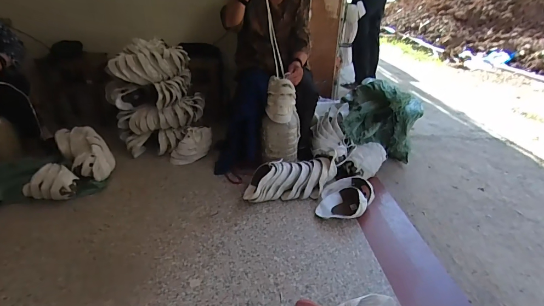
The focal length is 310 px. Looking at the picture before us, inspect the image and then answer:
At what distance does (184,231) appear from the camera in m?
1.229

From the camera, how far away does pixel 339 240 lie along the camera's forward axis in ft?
3.971

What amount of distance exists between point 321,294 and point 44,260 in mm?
972

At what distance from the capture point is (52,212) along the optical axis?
1360mm

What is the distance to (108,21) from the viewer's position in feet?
6.975

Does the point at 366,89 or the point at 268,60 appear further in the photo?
the point at 366,89

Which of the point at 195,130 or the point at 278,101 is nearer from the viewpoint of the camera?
the point at 278,101

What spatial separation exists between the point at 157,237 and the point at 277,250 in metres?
0.463

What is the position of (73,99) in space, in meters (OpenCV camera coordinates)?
(-1.391, -0.375, 2.204)

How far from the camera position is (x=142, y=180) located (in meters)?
1.554

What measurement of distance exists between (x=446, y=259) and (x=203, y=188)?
1.065m

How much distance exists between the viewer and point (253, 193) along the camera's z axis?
54.06 inches

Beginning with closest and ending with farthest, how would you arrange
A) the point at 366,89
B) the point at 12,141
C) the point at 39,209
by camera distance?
the point at 39,209 < the point at 12,141 < the point at 366,89

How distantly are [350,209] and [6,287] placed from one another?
124.0 cm

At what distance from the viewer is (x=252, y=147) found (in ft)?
5.209

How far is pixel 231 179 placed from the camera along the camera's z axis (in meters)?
1.567

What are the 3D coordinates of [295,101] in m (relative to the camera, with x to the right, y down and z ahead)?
(0.109, -0.241, 1.476)

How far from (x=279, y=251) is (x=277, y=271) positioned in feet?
0.294

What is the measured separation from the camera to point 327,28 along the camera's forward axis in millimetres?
2338

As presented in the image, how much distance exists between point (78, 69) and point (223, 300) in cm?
182.6

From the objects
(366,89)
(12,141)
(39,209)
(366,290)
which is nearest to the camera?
(366,290)

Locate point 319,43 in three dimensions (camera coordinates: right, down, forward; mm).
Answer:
(369, -842, 2418)

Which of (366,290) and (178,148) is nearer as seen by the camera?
(366,290)
